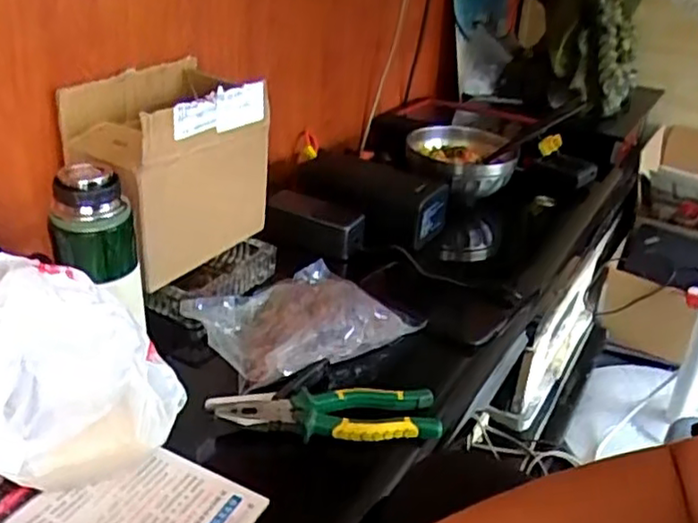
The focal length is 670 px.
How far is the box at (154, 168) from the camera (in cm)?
72.7
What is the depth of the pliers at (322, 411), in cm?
59.4
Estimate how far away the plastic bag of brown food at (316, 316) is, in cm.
69.4
